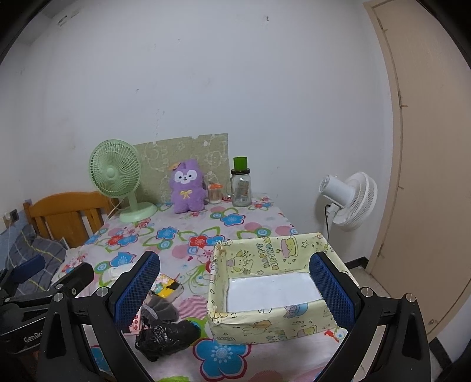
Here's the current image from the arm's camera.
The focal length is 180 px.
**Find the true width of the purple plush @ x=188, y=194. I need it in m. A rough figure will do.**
0.13 metres

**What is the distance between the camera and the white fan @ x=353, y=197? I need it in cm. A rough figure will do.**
67 centimetres

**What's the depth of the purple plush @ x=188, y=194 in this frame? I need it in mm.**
661 millimetres

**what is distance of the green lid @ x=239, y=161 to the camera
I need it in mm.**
644 millimetres

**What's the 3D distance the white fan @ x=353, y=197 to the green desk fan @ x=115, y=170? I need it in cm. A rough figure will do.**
93 centimetres

